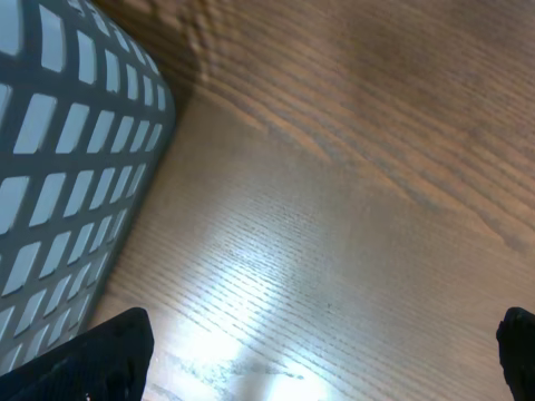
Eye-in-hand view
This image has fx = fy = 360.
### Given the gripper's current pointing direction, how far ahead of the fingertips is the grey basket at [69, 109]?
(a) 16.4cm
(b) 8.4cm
b

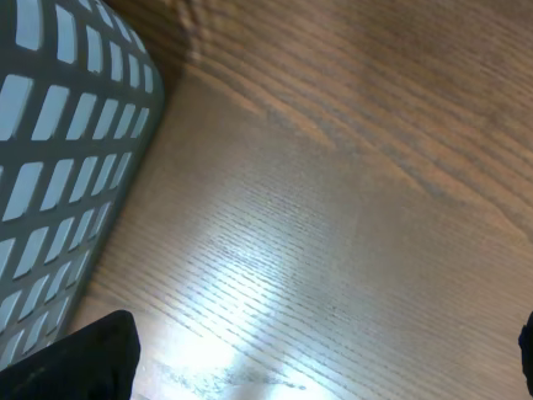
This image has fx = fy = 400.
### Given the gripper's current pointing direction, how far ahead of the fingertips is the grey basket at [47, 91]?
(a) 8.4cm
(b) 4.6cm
a

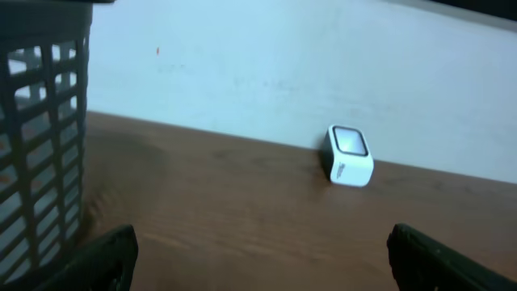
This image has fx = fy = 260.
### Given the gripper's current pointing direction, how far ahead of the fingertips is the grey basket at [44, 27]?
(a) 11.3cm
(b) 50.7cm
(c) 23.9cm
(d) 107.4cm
a

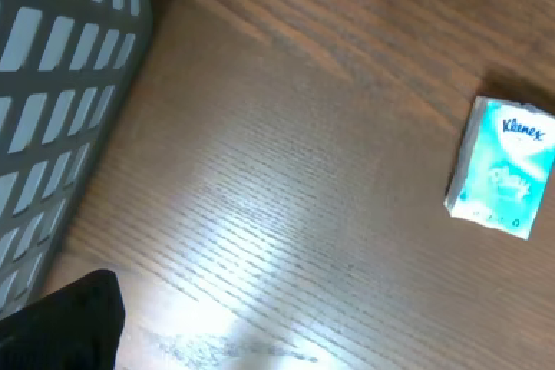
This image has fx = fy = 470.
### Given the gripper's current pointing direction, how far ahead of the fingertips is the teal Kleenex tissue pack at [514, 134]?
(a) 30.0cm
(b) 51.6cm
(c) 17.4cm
c

